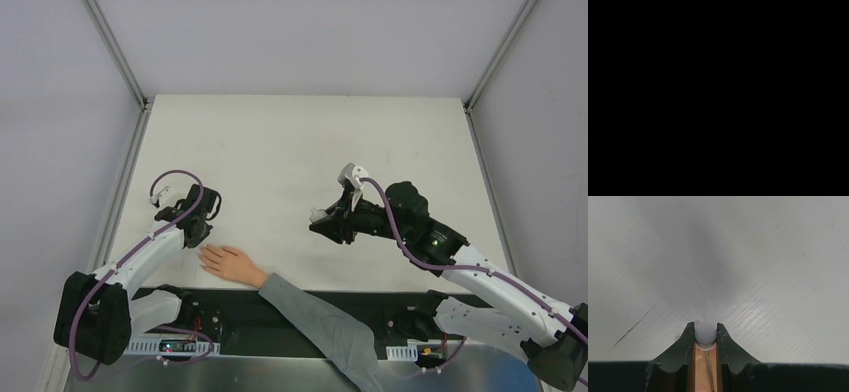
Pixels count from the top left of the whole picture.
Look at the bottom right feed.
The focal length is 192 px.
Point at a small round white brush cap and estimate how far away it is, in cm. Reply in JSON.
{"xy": [706, 333], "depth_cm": 12.7}
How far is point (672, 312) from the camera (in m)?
0.175
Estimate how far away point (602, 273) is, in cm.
16.4
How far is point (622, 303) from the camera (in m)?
0.171
